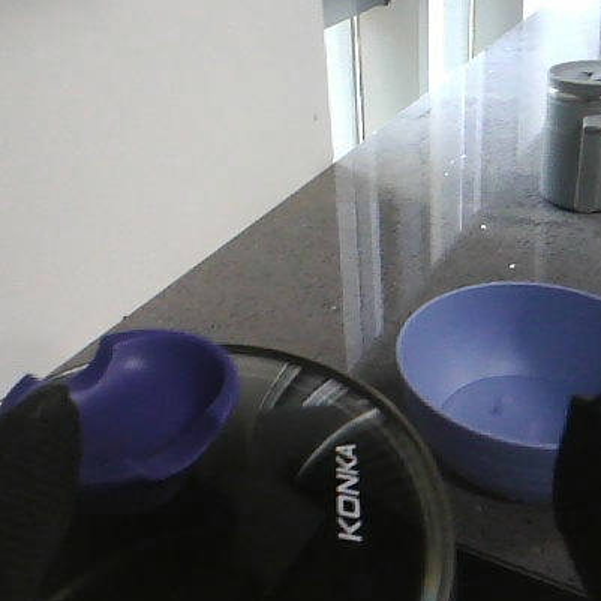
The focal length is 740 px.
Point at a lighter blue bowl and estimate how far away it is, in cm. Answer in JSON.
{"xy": [495, 358], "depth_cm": 46.7}
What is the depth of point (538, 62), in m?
1.154
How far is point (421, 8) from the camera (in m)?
1.571
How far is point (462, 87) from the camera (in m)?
1.064
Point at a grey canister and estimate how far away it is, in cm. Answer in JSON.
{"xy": [595, 96], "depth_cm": 64.8}
